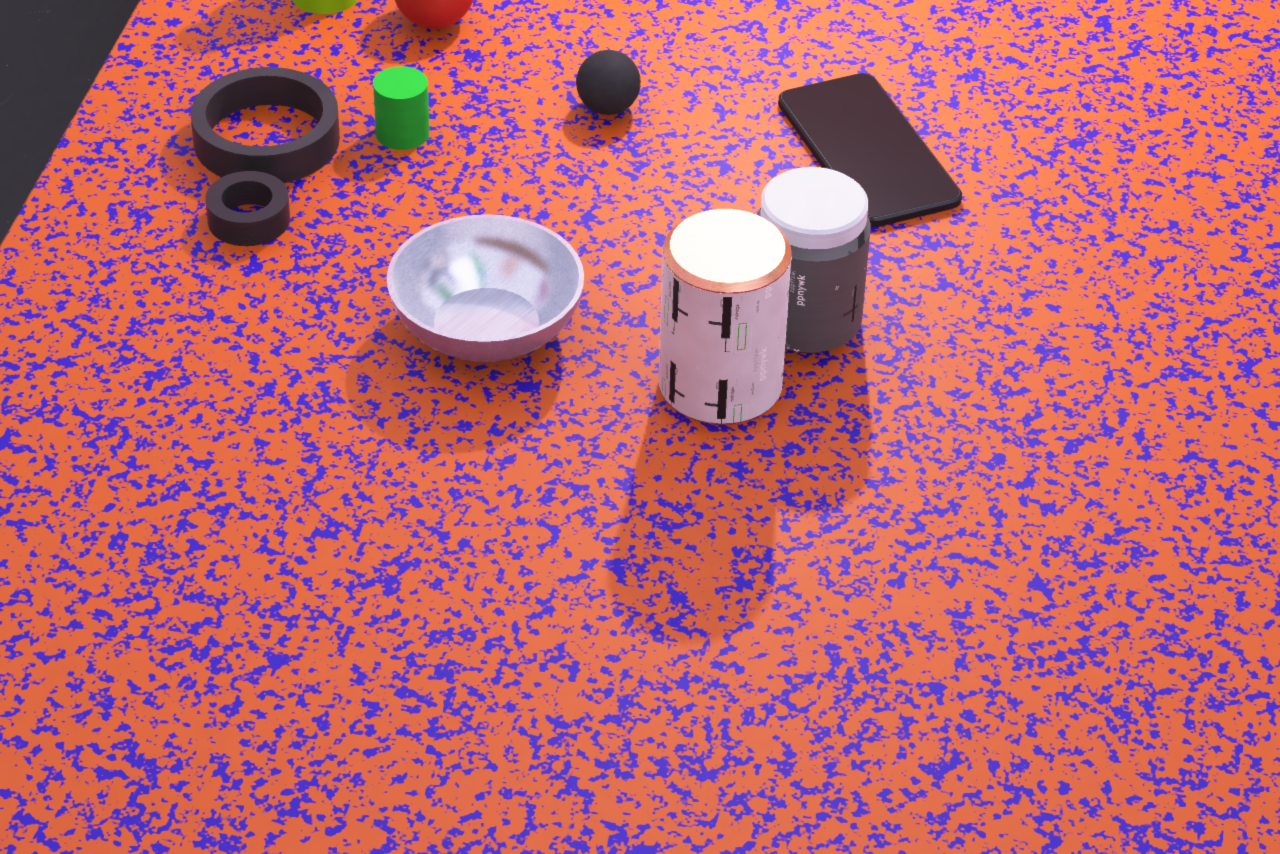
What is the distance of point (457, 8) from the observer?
204.4cm

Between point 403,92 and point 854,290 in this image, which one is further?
point 403,92

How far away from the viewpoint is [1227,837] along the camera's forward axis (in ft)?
5.126

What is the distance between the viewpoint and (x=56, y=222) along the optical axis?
1.910m

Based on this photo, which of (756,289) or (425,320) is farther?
(425,320)

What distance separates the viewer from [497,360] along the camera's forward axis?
180.0 cm

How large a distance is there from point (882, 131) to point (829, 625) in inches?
17.39

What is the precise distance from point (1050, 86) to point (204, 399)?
626 mm

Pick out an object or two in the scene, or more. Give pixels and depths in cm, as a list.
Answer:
- phone (870, 147): 197.0 cm
- can (723, 316): 172.2 cm

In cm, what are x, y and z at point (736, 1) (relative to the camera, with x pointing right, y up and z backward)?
(6.7, 29.6, -210.3)

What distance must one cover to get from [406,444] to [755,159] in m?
0.348

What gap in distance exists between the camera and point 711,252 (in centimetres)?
172.9

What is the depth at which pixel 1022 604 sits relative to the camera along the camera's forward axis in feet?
5.518

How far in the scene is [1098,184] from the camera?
1960 mm

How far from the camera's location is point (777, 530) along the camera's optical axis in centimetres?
172.1

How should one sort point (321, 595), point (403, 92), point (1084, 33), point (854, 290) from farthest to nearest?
point (1084, 33) > point (403, 92) > point (854, 290) > point (321, 595)

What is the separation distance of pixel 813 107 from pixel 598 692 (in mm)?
533

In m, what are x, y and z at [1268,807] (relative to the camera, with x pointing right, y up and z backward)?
(0.328, -0.199, -1.578)
